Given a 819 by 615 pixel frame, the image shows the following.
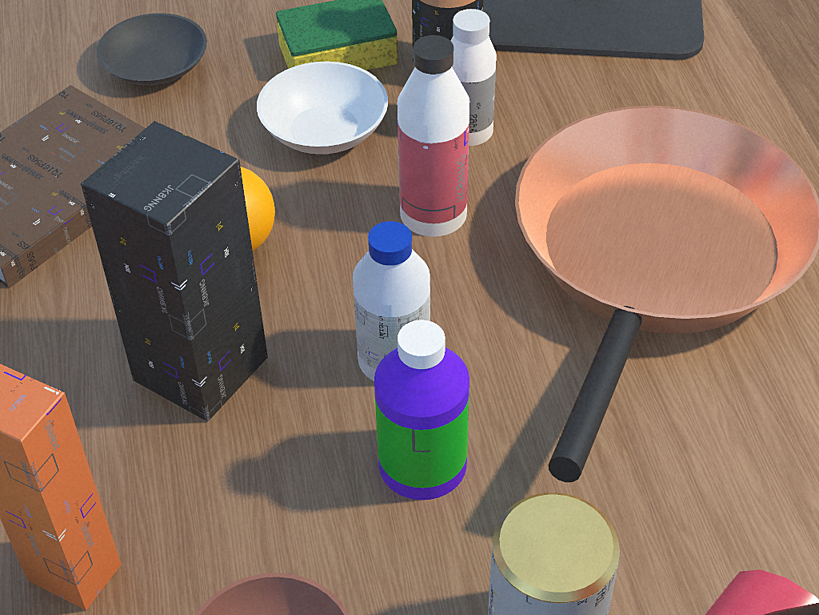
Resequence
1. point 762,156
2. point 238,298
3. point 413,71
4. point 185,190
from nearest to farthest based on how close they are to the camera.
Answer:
point 185,190 → point 238,298 → point 413,71 → point 762,156

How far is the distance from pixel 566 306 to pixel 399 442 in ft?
0.74

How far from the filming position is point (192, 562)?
905 mm

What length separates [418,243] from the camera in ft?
3.61

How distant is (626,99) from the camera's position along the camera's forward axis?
1218mm

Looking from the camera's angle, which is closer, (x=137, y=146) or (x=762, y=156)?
(x=137, y=146)

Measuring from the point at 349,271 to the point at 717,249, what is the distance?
297 millimetres

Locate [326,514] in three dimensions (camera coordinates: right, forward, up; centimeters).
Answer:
(-5.7, 92.9, -14.2)

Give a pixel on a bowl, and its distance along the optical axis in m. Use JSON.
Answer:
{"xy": [152, 48], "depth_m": 1.271}

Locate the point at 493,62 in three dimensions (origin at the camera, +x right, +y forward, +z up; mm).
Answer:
(70, 1126, 204)

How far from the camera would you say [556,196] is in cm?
112.4

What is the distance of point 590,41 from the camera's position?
125.9 cm

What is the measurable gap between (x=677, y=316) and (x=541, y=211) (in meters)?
0.17

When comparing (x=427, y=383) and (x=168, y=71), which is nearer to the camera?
(x=427, y=383)

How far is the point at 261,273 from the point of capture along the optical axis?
1081mm

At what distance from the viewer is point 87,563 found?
86.1cm

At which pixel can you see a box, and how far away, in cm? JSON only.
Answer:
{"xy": [50, 493], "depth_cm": 79.0}

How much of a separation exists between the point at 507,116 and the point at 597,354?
0.33 metres

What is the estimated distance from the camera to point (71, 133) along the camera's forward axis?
1161 mm
